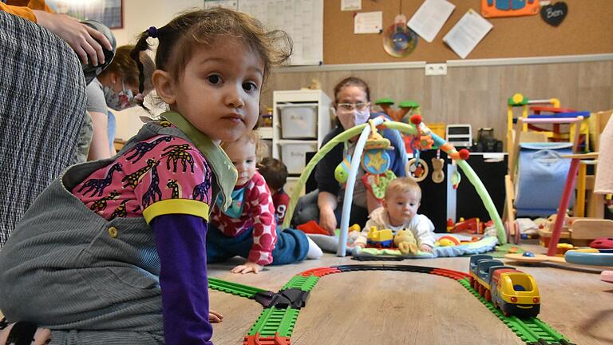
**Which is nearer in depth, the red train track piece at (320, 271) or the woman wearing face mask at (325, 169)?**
the red train track piece

